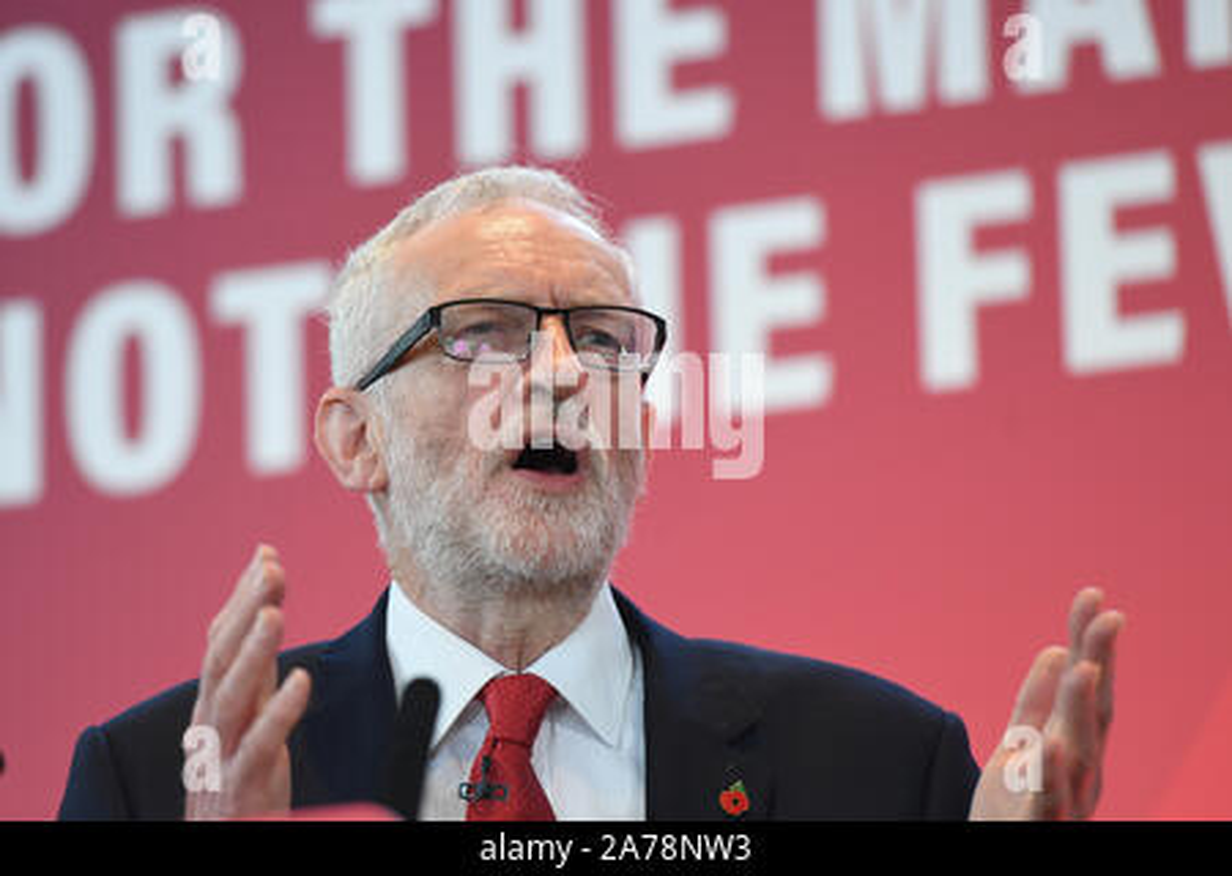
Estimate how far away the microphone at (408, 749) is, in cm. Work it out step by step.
Opposite edges: (425, 677), (398, 815)
Physical size parallel to the image plane ≈ 7.5 cm
Size in the image = √((425 − 398)² + (815 − 677)²) = 141 px
Focal length ≈ 8640 px
Distance from the camera = focal length × physical size / size in the image = 8640 × 7.5 / 141 = 459.6 cm
